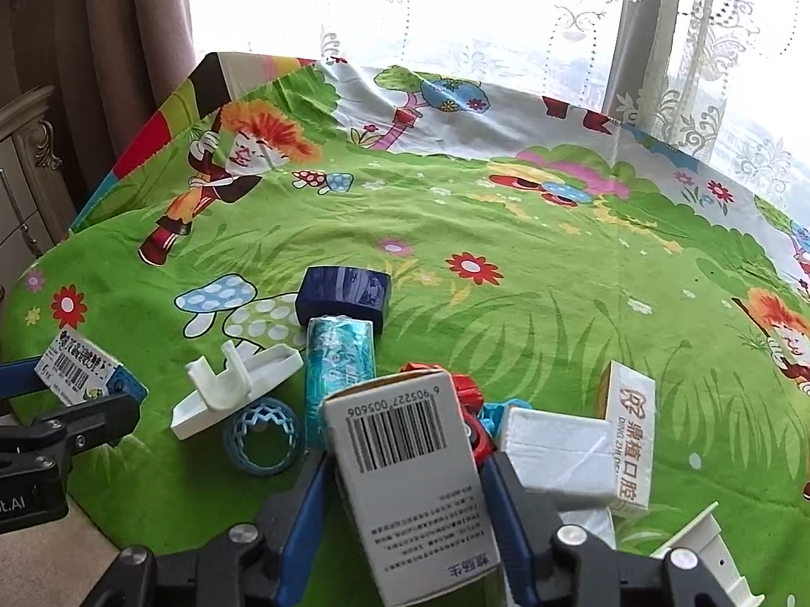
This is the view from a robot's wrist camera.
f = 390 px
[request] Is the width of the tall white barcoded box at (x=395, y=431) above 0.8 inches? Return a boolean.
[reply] true
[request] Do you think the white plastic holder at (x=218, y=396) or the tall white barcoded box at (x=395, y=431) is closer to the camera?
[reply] the tall white barcoded box
